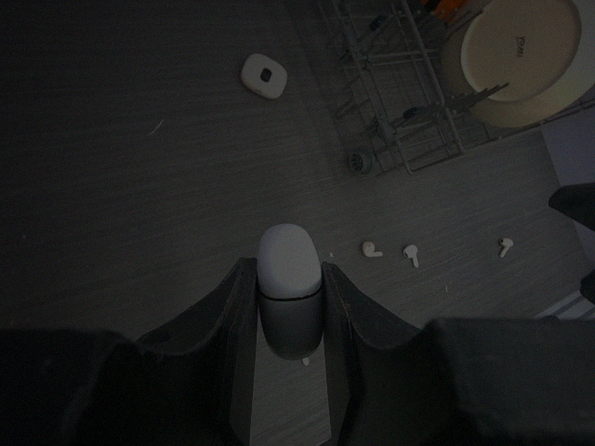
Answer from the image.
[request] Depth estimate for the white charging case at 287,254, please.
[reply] 123 mm
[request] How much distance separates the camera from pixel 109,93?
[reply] 366 mm
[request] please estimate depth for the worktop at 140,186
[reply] 361 mm
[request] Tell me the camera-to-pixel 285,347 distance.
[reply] 122 mm
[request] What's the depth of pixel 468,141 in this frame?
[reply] 579 mm
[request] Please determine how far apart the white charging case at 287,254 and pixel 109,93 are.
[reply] 338 mm
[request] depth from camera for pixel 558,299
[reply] 601 mm
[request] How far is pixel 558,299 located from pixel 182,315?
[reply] 696 mm
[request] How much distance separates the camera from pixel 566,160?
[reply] 674 mm
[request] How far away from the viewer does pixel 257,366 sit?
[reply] 374 mm
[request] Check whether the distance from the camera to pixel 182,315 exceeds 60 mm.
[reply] Yes
